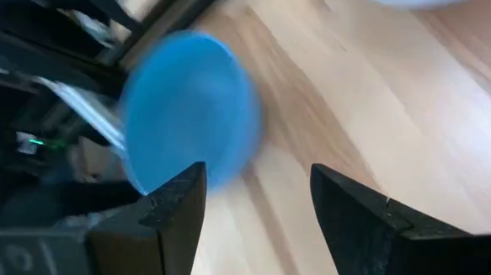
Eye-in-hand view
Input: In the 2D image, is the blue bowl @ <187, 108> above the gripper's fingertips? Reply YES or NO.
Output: YES.
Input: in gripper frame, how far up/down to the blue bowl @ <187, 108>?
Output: Down by 3.4 cm.
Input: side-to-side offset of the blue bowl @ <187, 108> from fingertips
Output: Left by 6.3 cm.
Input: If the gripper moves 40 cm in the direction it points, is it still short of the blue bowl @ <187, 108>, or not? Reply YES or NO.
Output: NO.
